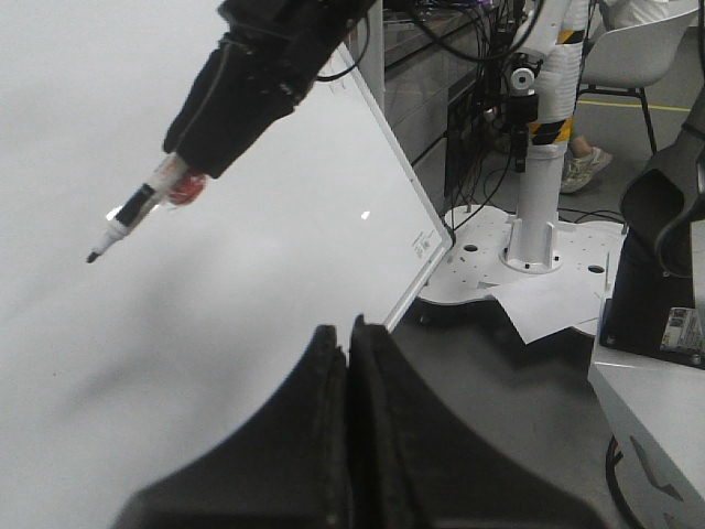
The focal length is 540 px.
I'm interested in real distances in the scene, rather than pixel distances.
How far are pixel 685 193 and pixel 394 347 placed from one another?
16.57 inches

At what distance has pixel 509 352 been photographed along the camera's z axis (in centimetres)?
187.1

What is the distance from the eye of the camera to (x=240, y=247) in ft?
1.789

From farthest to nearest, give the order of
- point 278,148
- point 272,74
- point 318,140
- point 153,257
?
point 318,140
point 278,148
point 153,257
point 272,74

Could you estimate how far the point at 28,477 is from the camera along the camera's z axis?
1.184ft

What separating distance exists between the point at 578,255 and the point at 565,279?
21.0 cm

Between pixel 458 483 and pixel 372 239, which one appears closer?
pixel 458 483

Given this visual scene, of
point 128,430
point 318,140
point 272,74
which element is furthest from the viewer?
point 318,140

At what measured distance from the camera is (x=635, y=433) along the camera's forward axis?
48.2cm

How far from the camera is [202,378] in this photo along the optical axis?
0.476 meters

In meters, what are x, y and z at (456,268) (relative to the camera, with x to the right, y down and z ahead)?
(0.424, 0.116, 2.217)

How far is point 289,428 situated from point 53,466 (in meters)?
0.376

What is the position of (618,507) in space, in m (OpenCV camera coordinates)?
(0.657, 0.662, 1.348)

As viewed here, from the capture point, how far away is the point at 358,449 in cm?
9.8

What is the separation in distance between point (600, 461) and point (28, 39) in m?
1.582

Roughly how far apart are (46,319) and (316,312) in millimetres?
280

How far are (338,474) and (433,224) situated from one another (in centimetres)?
82.8

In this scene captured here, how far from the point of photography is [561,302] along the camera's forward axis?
76.95 inches

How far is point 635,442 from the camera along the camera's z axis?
1.608ft

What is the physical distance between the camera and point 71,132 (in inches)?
17.56

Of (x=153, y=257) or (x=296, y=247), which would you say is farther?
(x=296, y=247)

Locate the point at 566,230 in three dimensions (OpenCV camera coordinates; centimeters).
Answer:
(94.8, -4.1, 241.1)

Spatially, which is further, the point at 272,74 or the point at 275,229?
the point at 275,229
